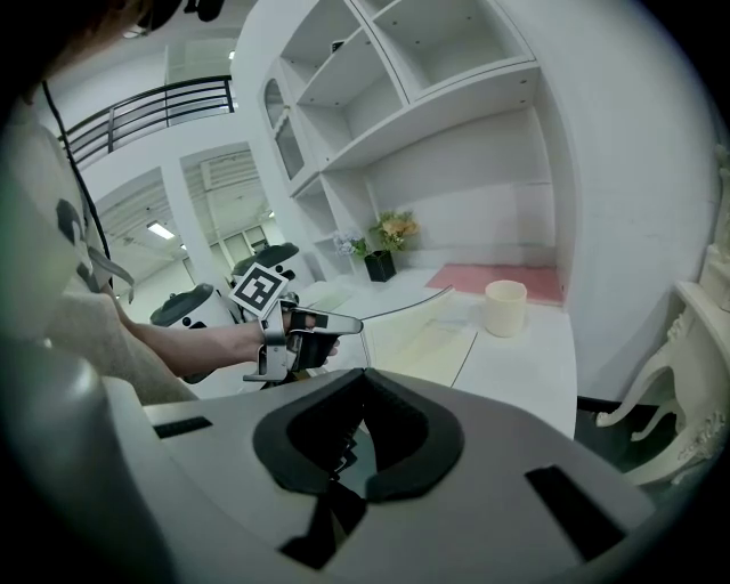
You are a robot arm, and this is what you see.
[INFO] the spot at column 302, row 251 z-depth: 57.2 inches
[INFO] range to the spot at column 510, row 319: 10.7 inches
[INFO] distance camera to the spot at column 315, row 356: 10.1 inches
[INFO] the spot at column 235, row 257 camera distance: 146.7 inches
